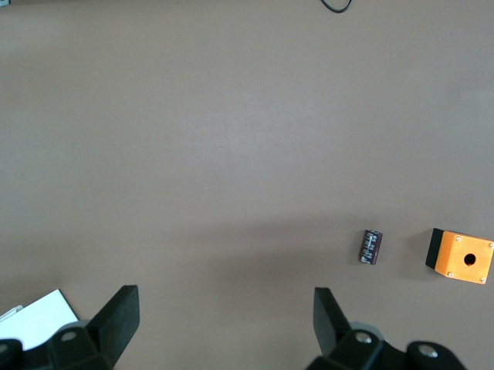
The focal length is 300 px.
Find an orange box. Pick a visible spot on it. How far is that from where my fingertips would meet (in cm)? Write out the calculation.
Where the fingertips would meet: at (229, 294), depth ≈ 16.4 cm
Orange box: at (458, 256), depth ≈ 52.0 cm
Ahead = object depth − fingertip depth = 52.0 − 16.4 = 35.6 cm
Right of the fingertips ≈ 38.0 cm
Down from the fingertips ≈ 6.4 cm
Straight-line distance = √(ahead² + right² + down²) = √(35.6² + 38.0² + 6.4²) = 52.5 cm
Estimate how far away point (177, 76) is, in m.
0.573
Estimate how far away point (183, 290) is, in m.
0.601
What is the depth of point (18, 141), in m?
0.591
